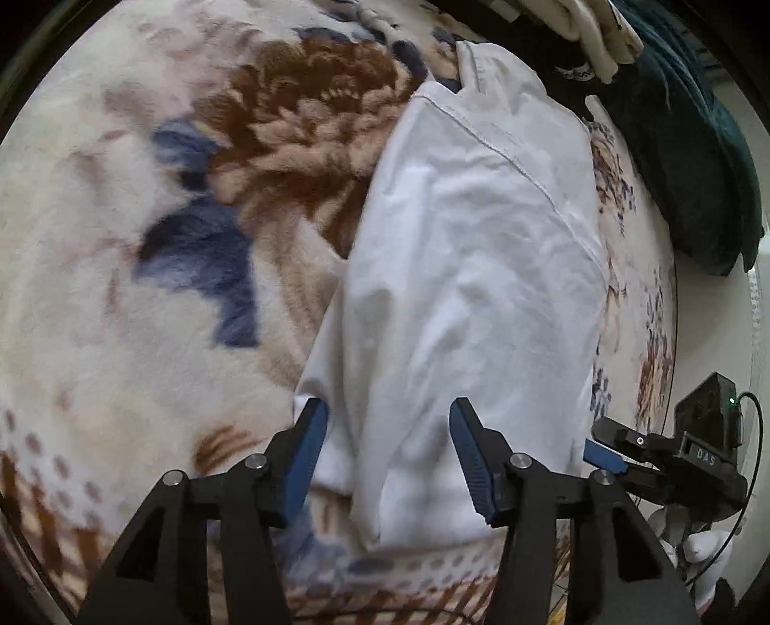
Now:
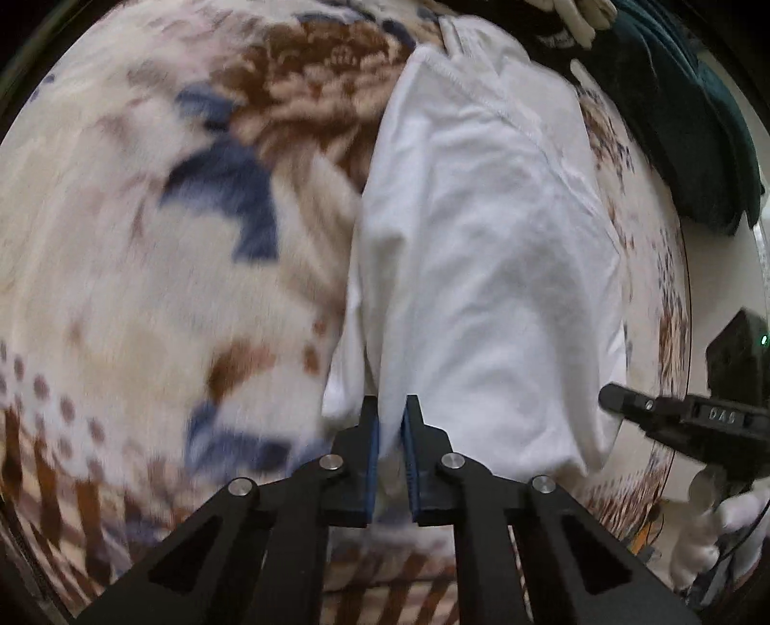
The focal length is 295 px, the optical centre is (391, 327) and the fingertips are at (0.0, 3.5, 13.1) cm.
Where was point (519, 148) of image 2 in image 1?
[525, 198]
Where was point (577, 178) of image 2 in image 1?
[580, 223]
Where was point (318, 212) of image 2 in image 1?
[301, 290]
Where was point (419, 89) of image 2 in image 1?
[421, 131]
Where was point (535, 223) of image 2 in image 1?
[528, 285]
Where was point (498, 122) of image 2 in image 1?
[506, 167]
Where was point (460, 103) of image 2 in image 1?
[467, 147]
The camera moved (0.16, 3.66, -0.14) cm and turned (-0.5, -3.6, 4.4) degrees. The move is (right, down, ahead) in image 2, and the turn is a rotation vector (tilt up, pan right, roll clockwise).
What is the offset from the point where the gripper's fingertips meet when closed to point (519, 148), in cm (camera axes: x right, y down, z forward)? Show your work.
Same point in image 1: (525, 198)
Lens distortion: too large to triangulate
Depth by eye ≈ 15.7 cm
Right of the camera ≈ 8.6 cm
Down from the camera ≈ -12.0 cm
Offset = (right, down, depth) − fingertips = (8.6, -12.0, 15.7) − (0.0, 3.5, 13.1) = (8.6, -15.5, 2.6) cm
If I closed now, would that point be between the fingertips? no
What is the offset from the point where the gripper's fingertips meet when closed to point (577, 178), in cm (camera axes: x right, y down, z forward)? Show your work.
Same point in image 1: (580, 223)
Lens distortion: too large to triangulate
Depth by eye ≈ 19.2 cm
Right of the camera ≈ 16.0 cm
Down from the camera ≈ -12.8 cm
Offset = (right, down, depth) − fingertips = (16.0, -12.8, 19.2) − (0.0, 3.5, 13.1) = (16.0, -16.3, 6.1) cm
If I closed now, would that point be between the fingertips? no
